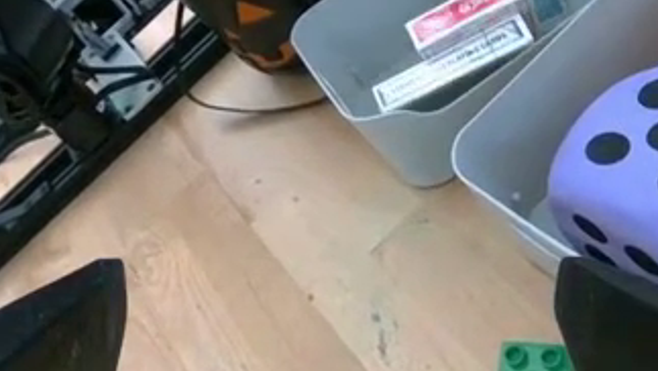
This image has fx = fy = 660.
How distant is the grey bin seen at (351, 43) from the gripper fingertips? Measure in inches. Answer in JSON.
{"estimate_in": 14.7}
